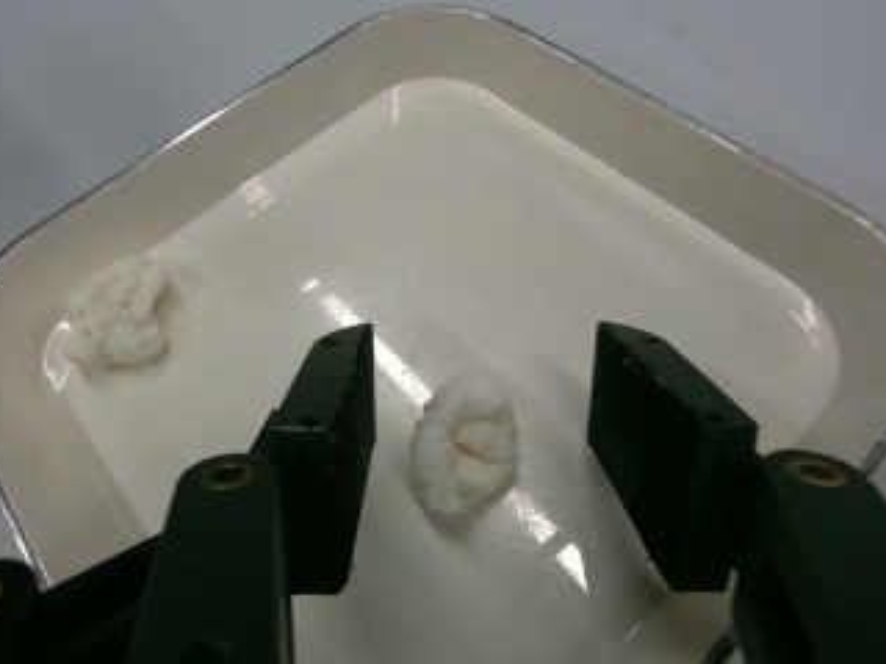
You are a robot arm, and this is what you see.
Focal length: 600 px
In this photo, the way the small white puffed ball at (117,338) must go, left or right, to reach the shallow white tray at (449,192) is right.
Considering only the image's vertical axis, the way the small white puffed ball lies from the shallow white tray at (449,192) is down.
